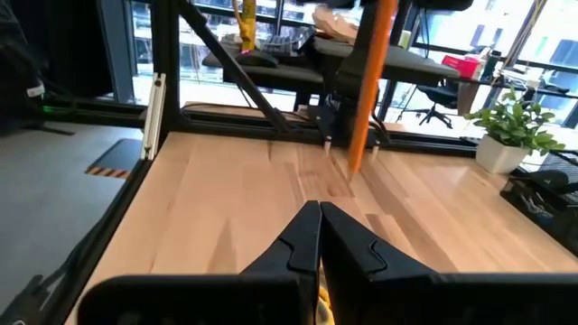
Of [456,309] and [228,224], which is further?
[228,224]

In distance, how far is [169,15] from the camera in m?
0.455

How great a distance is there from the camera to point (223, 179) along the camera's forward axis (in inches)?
17.58

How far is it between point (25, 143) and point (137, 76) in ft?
4.165

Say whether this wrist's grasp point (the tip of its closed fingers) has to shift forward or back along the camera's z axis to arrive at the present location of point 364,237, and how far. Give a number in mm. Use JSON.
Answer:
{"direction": "back", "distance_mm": 34}

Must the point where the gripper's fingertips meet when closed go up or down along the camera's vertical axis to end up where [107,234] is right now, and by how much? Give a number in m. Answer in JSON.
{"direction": "down", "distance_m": 0.059}

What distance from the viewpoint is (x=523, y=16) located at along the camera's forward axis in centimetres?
329.8

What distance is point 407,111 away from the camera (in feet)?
12.267

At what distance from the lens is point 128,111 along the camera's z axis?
1.835 feet

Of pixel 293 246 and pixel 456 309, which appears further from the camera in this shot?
pixel 293 246

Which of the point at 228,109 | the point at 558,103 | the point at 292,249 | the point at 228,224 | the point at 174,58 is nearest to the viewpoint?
the point at 292,249

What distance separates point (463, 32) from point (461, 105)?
3.102ft

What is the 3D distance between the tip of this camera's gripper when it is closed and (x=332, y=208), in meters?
0.011

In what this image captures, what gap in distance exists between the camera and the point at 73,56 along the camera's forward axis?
2.175 m

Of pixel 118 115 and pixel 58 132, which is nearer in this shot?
pixel 118 115

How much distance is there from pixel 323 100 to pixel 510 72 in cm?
262.7

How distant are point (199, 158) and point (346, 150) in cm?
29.4

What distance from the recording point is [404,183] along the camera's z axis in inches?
20.82

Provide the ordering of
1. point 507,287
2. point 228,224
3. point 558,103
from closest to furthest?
point 507,287
point 228,224
point 558,103

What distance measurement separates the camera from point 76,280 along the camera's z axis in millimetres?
264

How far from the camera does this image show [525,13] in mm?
3280

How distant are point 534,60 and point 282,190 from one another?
179.56 inches

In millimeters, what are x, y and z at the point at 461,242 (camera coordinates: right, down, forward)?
(231, 111, 408)

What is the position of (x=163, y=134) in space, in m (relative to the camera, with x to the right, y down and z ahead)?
(-0.242, -0.051, 0.535)

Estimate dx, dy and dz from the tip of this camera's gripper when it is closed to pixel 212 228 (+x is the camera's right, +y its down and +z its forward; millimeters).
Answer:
(-110, 60, 242)

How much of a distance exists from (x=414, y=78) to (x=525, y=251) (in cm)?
63.2

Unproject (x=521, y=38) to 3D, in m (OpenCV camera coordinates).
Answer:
(2.641, -1.457, 3.399)
